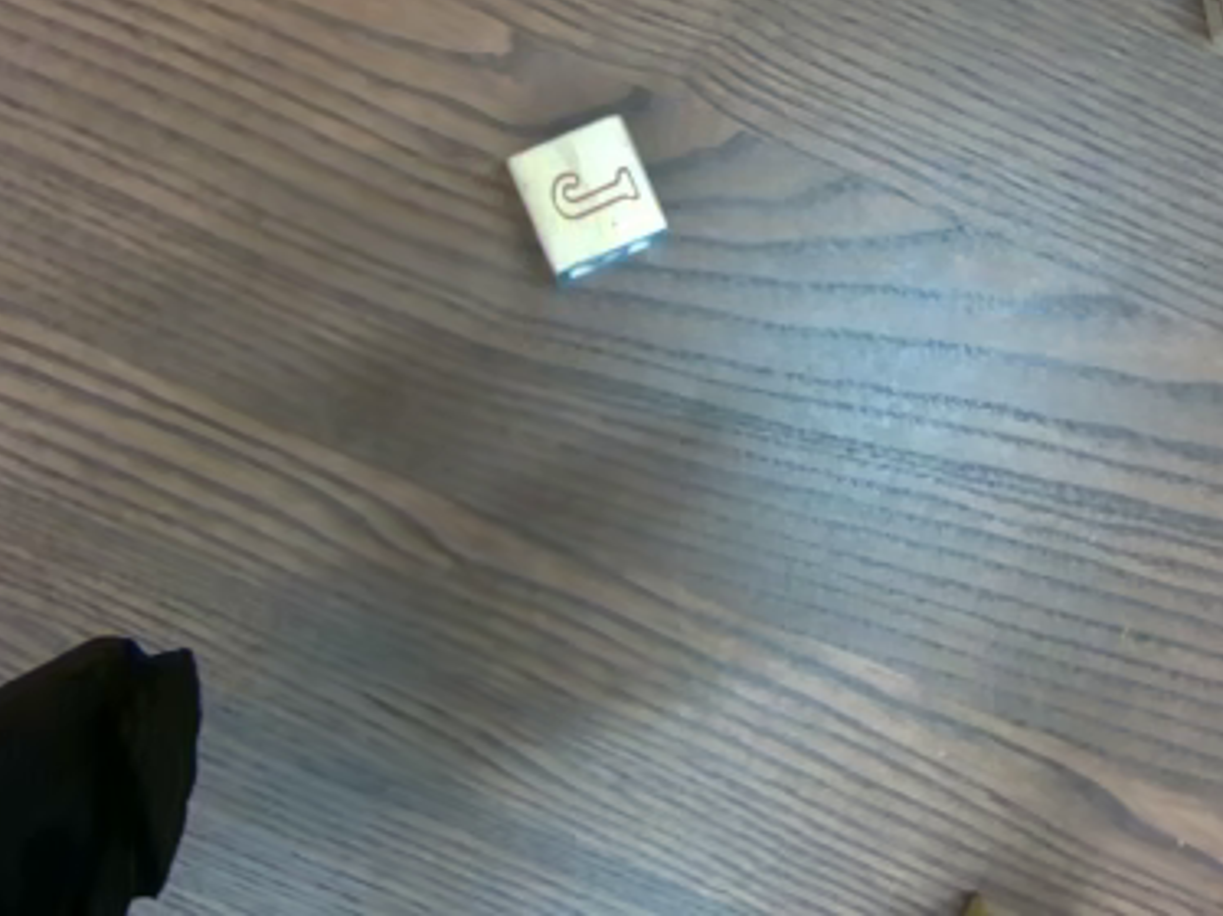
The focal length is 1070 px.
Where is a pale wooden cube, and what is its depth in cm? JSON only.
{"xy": [583, 181], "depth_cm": 25.6}
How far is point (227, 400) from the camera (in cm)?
27.8
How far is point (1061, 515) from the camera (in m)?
0.289
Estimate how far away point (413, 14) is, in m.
0.285
